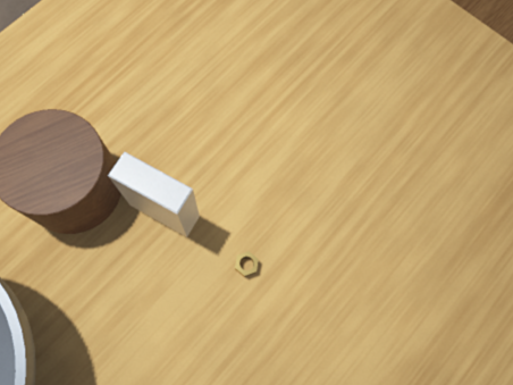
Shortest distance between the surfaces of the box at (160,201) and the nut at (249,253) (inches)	1.3
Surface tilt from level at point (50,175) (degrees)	0
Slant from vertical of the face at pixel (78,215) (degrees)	0
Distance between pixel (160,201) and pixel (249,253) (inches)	2.7
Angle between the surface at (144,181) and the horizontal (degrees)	0
